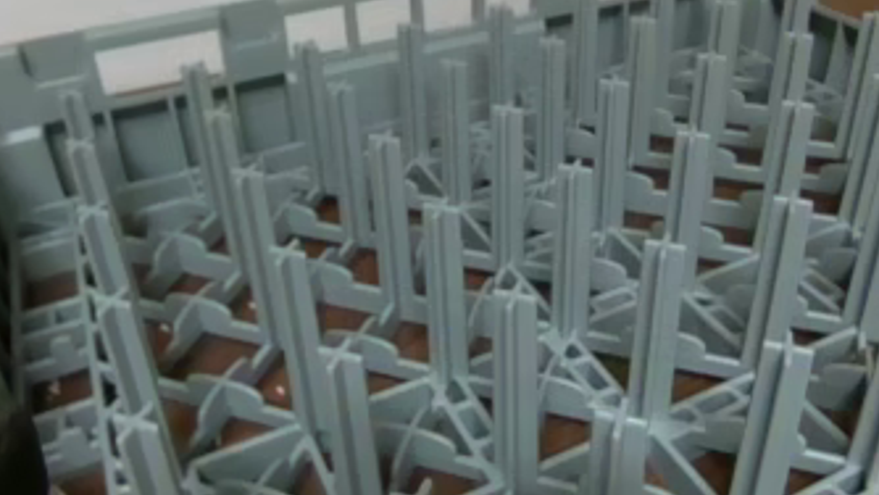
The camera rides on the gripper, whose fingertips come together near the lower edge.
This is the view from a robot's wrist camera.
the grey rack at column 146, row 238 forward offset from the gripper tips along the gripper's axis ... 278mm.
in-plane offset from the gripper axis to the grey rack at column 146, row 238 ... 163mm to the left, then 127mm down.
